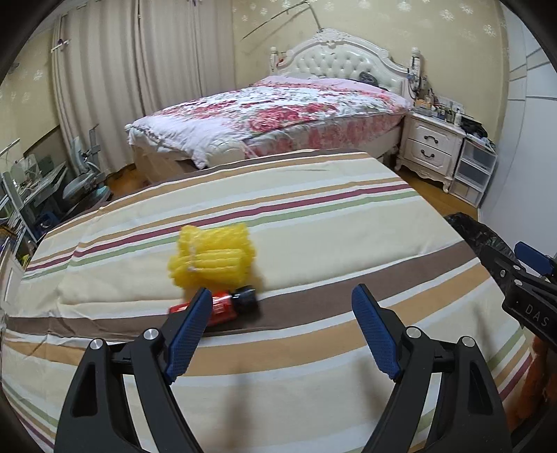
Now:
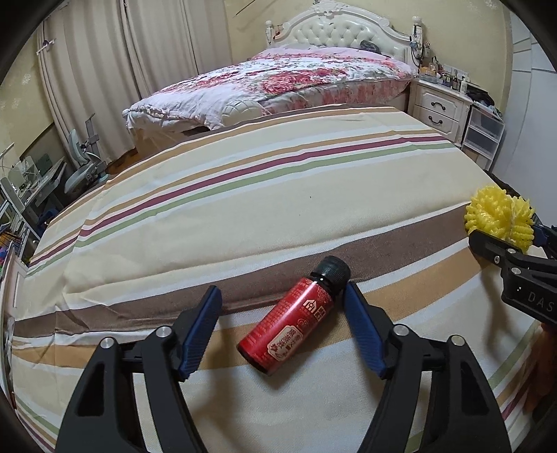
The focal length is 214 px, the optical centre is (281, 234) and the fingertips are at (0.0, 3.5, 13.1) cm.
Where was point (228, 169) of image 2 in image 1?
[194, 218]
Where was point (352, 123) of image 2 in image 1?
[315, 173]
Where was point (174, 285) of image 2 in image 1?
[142, 312]
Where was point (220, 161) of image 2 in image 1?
[189, 208]
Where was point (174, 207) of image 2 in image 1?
[149, 248]
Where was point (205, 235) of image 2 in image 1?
[168, 277]
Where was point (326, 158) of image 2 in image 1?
[277, 213]
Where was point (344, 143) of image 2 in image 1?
[300, 197]
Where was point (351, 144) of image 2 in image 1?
[306, 198]
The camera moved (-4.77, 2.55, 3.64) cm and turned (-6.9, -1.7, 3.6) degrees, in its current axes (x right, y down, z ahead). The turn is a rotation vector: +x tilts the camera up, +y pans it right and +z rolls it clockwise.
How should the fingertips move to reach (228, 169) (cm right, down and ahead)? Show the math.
In image 1: (194, 218)
Lens distortion: too large to triangulate
Depth by eye ~ 22.0 cm
Right of the camera ~ -5.8 cm
Down from the camera ~ -7.0 cm
Offset = (right, down, depth) - fingertips = (-5.8, -7.0, 22.0) - (0.0, 3.5, 13.1) = (-5.8, -10.5, 8.9) cm
Between the fingers? no
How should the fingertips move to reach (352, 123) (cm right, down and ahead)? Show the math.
In image 1: (315, 173)
Lens distortion: too large to triangulate
Depth by eye ~ 26.5 cm
Right of the camera ~ 10.1 cm
Down from the camera ~ -15.9 cm
Offset = (right, down, depth) - fingertips = (10.1, -15.9, 26.5) - (0.0, 3.5, 13.1) = (10.1, -19.4, 13.4) cm
Between the fingers? no
